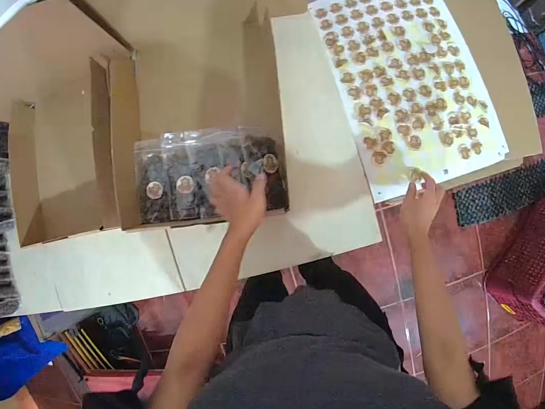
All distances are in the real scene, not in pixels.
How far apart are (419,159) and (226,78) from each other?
1.401 feet

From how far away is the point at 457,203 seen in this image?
3.716 ft

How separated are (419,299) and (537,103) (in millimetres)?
1444

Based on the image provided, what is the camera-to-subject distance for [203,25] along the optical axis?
1.907ft

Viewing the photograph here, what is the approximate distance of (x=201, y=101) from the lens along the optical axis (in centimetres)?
62.3

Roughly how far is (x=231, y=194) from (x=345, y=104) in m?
0.313

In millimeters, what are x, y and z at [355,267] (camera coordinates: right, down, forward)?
(333, 257, 1223)

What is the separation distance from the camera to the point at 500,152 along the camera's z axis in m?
0.545

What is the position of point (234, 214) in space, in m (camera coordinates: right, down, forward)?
(-0.055, 0.015, 0.444)

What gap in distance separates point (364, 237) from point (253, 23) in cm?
48.8

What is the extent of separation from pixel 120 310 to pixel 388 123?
140.9cm

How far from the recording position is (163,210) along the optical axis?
59.6 cm

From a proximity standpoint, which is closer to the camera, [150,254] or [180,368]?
[180,368]

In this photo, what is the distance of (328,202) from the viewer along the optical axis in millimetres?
594

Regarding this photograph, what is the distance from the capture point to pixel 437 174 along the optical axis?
0.565 metres

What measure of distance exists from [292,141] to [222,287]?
0.326 metres

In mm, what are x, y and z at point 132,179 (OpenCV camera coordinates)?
(-289, -50, 596)

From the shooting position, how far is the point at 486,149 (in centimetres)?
54.5

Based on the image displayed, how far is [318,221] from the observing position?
60.0 cm
